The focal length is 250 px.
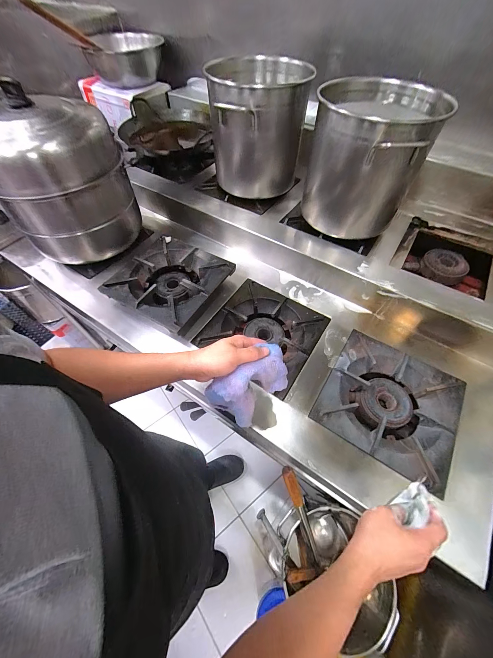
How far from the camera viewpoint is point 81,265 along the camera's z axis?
860 millimetres

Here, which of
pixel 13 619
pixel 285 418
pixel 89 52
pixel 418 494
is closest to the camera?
pixel 13 619

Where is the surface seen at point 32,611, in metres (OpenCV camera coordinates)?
(-0.107, 0.140, 0.127)

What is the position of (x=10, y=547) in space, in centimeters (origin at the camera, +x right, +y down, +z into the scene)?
(-11.8, 10.9, 12.8)

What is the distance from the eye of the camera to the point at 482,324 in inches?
24.77

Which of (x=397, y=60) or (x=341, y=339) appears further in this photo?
(x=397, y=60)

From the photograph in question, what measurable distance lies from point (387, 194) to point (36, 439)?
0.85 metres

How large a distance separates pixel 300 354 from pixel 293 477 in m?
0.29

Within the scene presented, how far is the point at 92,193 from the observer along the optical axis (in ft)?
2.41

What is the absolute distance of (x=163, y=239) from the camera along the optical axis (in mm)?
872

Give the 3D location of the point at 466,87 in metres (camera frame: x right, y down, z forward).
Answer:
(0.696, -0.762, 0.805)

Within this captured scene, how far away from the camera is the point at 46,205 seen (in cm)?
66.7

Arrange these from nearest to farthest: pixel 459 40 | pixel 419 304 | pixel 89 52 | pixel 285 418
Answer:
pixel 285 418 → pixel 419 304 → pixel 459 40 → pixel 89 52

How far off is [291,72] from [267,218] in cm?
41.5

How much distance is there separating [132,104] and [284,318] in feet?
3.91

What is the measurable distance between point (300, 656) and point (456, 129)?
135.0 cm

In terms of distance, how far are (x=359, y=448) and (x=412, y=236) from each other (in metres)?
0.72

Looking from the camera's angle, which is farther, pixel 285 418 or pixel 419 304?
pixel 419 304

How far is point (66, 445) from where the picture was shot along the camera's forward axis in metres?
0.19

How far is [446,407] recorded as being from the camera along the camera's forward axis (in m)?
0.63

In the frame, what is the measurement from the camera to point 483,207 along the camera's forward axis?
854 millimetres

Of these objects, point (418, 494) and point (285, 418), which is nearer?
point (418, 494)

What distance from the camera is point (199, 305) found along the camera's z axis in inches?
28.46
